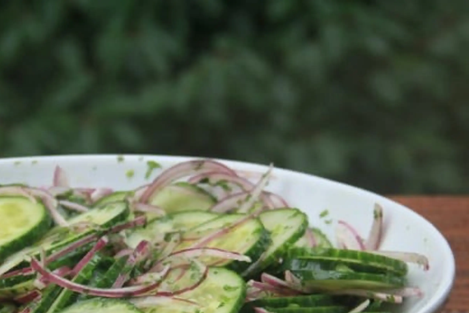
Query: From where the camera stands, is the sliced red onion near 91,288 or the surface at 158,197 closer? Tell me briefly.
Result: The sliced red onion near 91,288, I think.
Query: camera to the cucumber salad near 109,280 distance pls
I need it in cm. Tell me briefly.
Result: 69.8cm or so.
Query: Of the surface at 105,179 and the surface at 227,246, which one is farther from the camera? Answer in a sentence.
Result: The surface at 105,179 is further away.
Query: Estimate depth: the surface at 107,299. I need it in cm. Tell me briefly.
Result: Close to 68.0cm.
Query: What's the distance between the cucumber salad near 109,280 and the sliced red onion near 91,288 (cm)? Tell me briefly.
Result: Straight line: 1.3cm.
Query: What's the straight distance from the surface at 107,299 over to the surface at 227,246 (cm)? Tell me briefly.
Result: ~7.3cm
